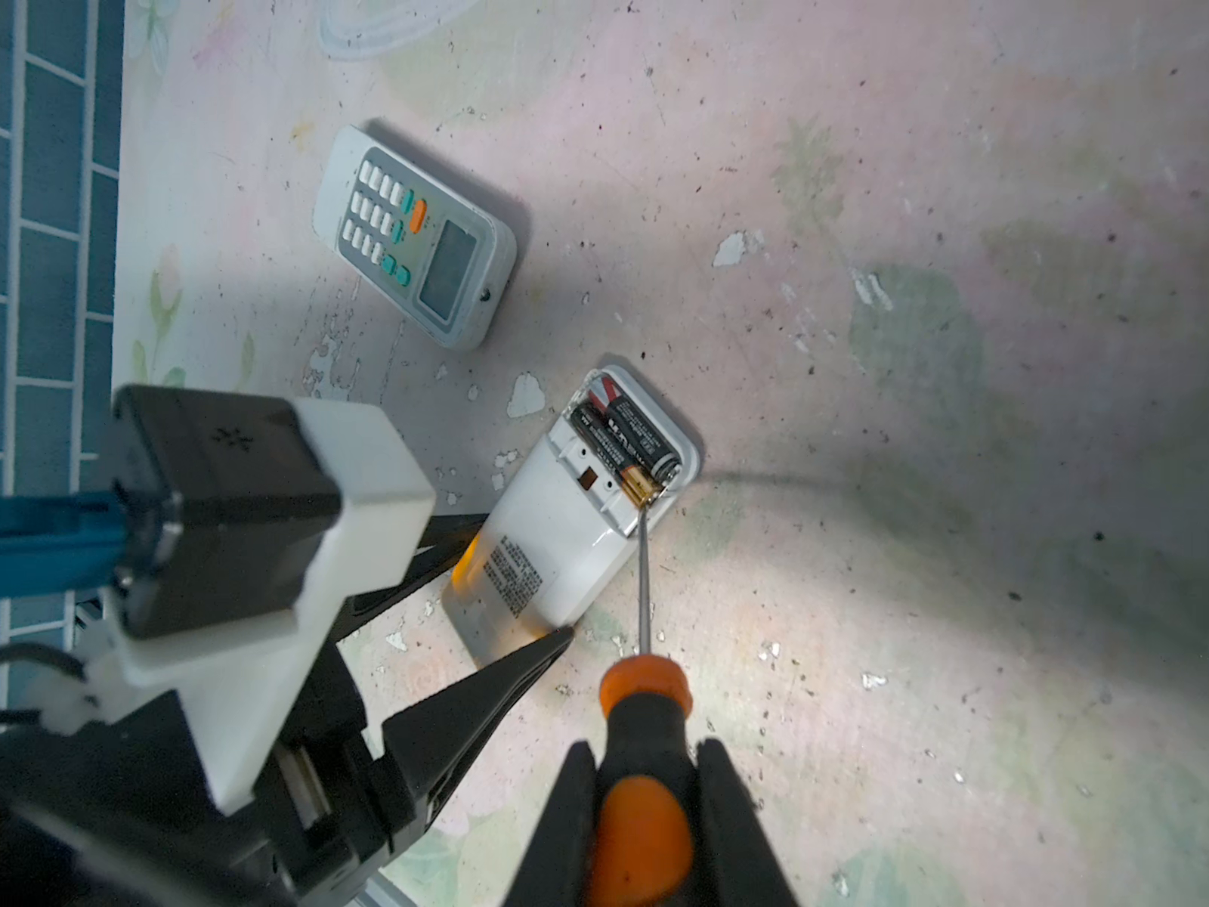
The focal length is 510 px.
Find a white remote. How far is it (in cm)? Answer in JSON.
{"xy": [424, 243], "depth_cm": 22.6}
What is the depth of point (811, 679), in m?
0.165
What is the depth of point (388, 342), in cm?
26.5
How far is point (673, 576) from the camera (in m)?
0.188
